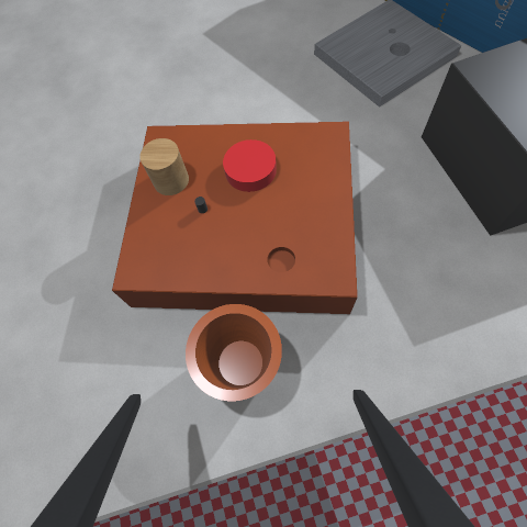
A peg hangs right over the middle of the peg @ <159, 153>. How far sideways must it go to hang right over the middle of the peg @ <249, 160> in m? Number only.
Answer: 0.049
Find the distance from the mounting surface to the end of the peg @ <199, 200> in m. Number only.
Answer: 0.009
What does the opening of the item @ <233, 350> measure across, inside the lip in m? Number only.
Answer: 0.037
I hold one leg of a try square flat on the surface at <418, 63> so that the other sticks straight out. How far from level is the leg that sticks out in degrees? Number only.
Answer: 89
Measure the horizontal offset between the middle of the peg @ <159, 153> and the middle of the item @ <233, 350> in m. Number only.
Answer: 0.114
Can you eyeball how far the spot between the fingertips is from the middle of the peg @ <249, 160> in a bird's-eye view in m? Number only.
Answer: 0.134
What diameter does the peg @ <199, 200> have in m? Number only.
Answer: 0.006
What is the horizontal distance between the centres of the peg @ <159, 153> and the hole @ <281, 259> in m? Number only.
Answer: 0.086
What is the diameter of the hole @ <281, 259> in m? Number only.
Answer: 0.015
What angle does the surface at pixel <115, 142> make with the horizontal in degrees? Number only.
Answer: 0
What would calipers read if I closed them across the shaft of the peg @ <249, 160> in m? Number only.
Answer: 0.031
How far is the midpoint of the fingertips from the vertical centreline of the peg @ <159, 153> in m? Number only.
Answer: 0.139
